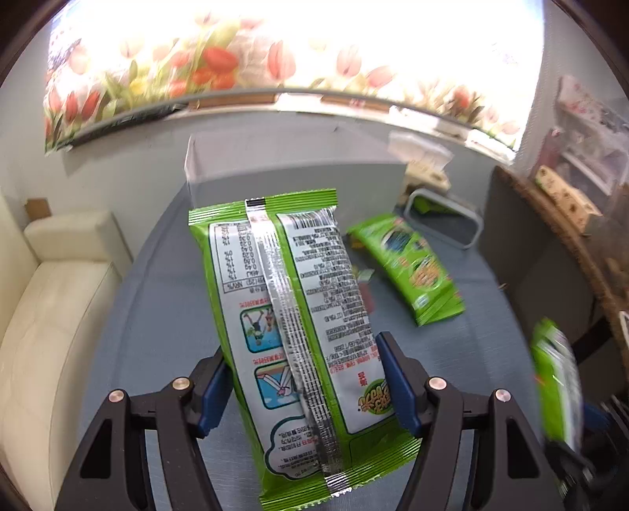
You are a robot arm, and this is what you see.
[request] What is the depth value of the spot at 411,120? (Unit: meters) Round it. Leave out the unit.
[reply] 0.57
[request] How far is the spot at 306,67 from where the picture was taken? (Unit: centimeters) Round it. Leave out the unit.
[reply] 37
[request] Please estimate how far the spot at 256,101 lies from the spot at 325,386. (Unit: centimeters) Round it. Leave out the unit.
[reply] 63
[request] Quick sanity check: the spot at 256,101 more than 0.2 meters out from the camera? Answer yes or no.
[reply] Yes.
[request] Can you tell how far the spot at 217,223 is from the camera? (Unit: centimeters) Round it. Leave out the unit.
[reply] 10
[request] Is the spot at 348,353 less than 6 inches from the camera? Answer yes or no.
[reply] Yes.
